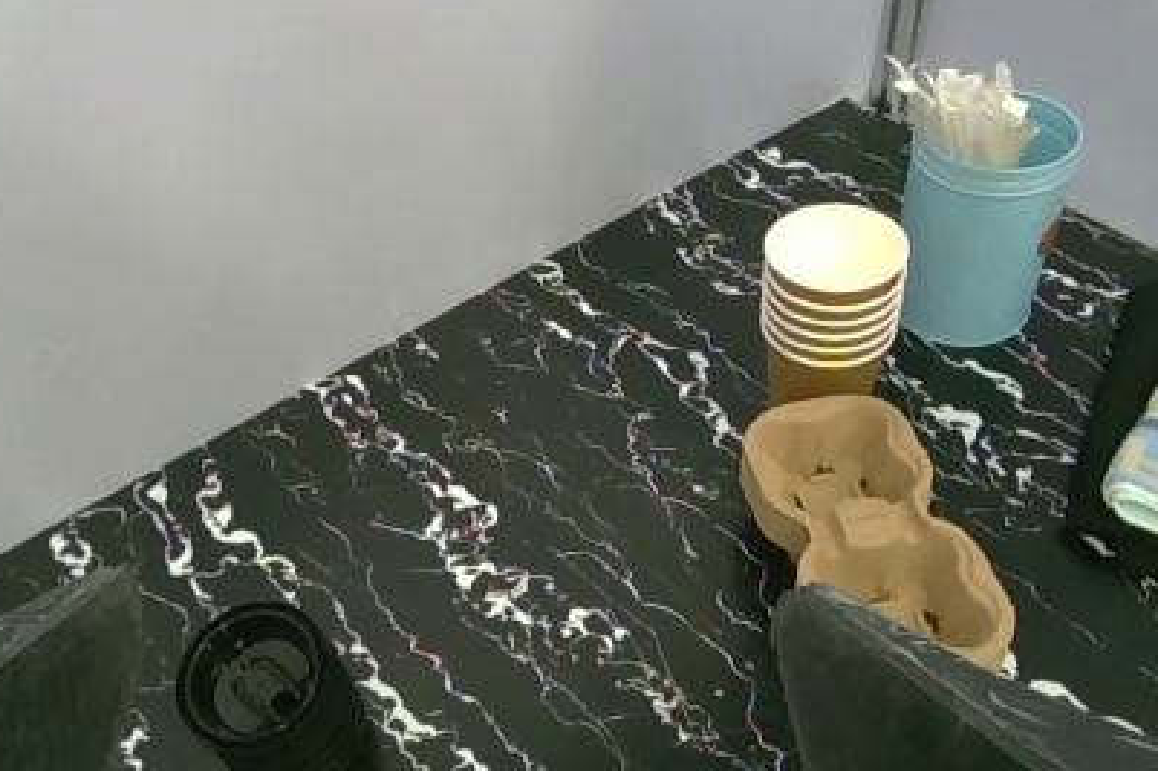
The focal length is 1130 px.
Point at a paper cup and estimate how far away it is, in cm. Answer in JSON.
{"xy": [833, 252], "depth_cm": 71.0}
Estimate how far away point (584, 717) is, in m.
0.69
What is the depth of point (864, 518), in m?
0.65
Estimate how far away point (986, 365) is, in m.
0.84
